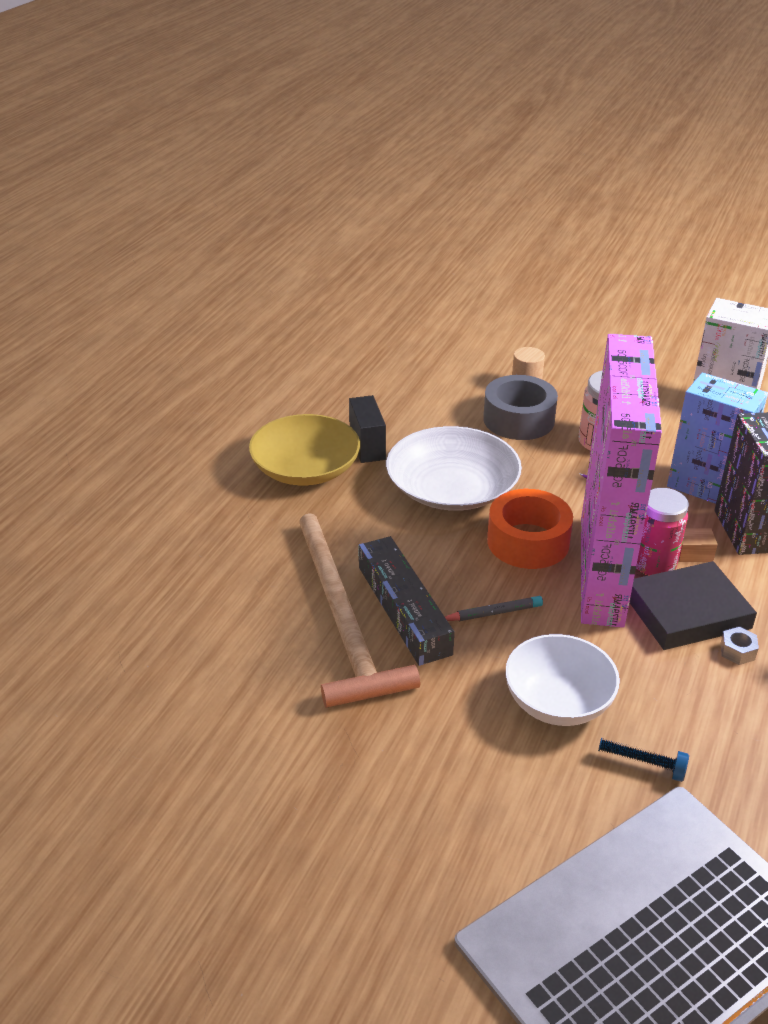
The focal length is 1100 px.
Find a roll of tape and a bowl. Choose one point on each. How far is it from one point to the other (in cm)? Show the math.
Roll of tape: at (520, 418), depth ≈ 164.1 cm
Bowl: at (453, 467), depth ≈ 160.2 cm
Offset in the image plane ≈ 12.6 cm
Depth offset = 164.1 - 160.2 = 3.9 cm
Distance = √(offset in the image plane² + depth offset²) = √(12.6² + 3.9²) = 13.2 cm
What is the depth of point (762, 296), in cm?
203.3
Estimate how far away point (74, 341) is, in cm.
189.5
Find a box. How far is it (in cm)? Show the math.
Pixel: (368, 428)
Edge pixels: (363, 396), (372, 461)
Apparent size = √((372 - 363)² + (461 - 396)²) = 66 px
Real size ≈ 10.0 cm
Distance = focal length · real size / apparent size = 1100 · 10.0 / 66 = 166.7 cm
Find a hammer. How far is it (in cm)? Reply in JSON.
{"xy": [350, 633], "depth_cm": 130.4}
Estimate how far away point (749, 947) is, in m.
1.005
